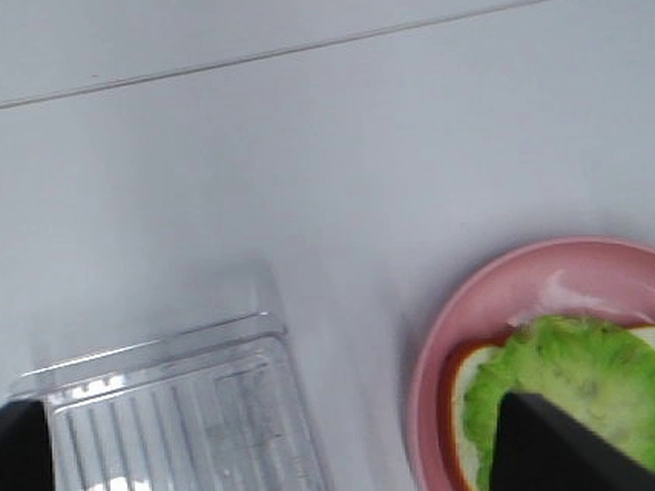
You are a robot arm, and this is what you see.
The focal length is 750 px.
the pink plate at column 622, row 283 from gripper fingertips (millimetres): 359
